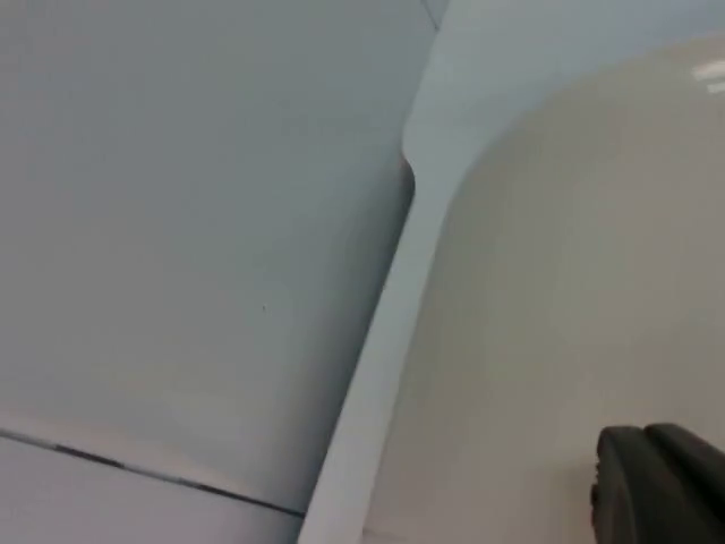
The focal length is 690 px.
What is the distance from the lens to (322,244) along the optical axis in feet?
1.524

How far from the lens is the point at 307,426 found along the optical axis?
1.586 ft

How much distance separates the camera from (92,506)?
33.0cm

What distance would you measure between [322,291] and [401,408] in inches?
3.81

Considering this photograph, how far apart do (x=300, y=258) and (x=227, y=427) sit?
0.372 feet

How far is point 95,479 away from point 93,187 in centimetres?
13.7

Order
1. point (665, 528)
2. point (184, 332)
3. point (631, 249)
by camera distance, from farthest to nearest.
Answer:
point (631, 249) → point (184, 332) → point (665, 528)

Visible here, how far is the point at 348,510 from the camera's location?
0.420 metres

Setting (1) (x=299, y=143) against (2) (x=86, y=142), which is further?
(1) (x=299, y=143)

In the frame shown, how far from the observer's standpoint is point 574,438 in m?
0.380

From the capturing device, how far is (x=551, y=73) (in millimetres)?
504

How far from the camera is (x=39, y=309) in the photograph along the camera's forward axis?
28.7 centimetres

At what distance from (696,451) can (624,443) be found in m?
0.010

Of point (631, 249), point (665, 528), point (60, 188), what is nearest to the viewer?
point (665, 528)

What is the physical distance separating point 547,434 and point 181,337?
0.205m

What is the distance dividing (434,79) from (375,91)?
0.252ft

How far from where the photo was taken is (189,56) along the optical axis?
33.6cm

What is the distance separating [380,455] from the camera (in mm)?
428

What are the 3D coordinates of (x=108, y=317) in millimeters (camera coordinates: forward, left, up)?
(317, 117, -15)

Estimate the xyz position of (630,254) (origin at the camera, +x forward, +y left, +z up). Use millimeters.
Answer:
(418, -158, 18)

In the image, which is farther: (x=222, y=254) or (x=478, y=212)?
(x=478, y=212)

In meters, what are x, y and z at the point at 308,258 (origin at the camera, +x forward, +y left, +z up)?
(0.452, 0.038, 0.017)

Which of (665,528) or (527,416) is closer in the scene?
(665,528)
